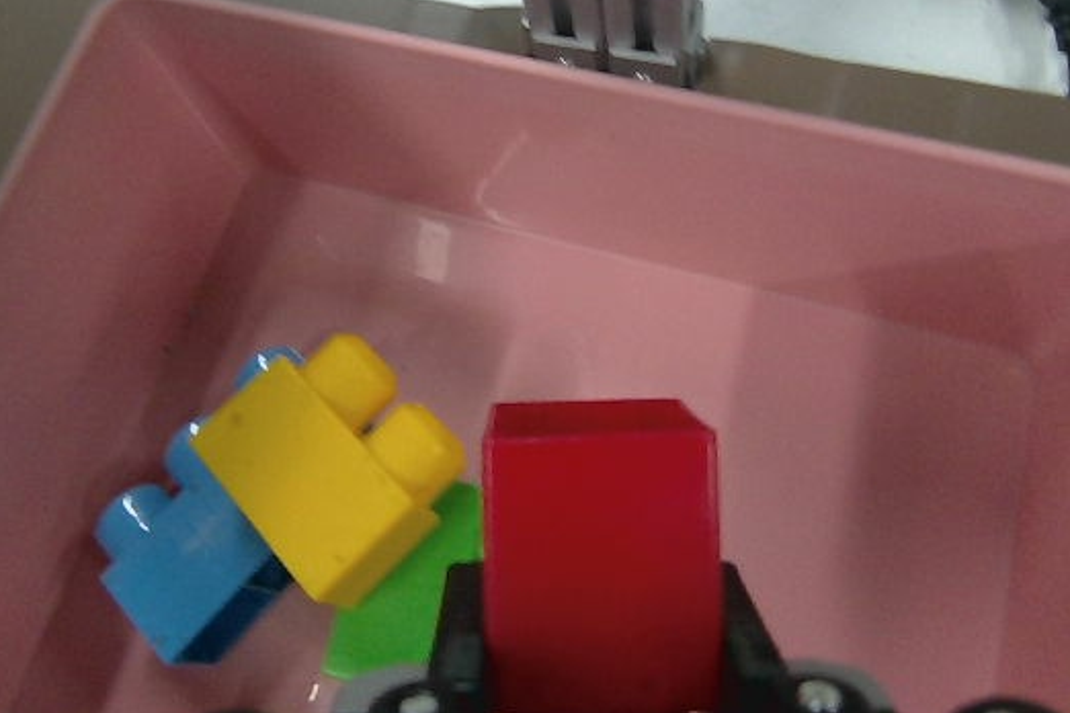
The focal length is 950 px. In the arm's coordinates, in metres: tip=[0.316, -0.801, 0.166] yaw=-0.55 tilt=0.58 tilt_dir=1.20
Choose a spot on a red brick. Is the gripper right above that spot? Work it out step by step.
Red brick: at (597, 552)
Spot straight below the gripper: (590, 619)
Offset right in the image ≈ 0.005 m
Offset up in the image ≈ 0.004 m
Image right, in the arm's axes = (cos(yaw), sin(yaw)) = (cos(-0.55), sin(-0.55)) = (0.853, -0.523)
Image up, in the arm's axes = (-sin(yaw), cos(yaw)) = (0.523, 0.853)
Move = offset right * image right + offset up * image up = 0.005 * (0.853, -0.523) + 0.004 * (0.523, 0.853) = (0.006, 0.001) m
Target = tip + move = (0.316, -0.801) + (0.006, 0.001) = (0.322, -0.800) m
Distance to move = sqrt(0.006^2 + 0.001^2) = 0.006 m
Lined up (within 0.02 m)? 0.006 < 0.02, so yes
